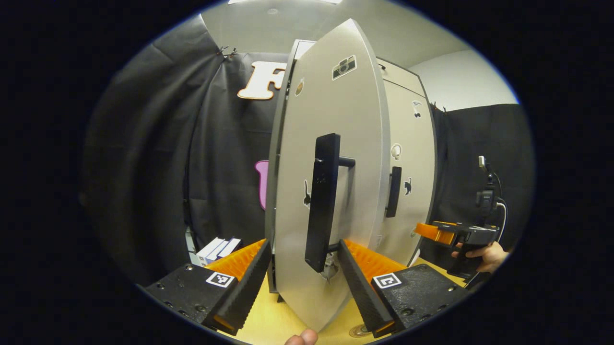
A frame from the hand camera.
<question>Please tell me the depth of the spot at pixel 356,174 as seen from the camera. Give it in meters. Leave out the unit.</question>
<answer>0.146</answer>
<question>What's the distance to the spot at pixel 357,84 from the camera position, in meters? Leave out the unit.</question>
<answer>0.144</answer>
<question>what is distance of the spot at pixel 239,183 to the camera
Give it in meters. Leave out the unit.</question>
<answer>0.655</answer>
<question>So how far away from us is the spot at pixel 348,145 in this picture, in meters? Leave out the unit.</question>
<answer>0.158</answer>
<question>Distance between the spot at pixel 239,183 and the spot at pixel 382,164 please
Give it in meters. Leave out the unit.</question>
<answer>0.654</answer>
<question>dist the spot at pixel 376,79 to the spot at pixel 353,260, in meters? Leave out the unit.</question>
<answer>0.195</answer>
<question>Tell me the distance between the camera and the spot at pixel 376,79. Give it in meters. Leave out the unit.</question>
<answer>0.119</answer>
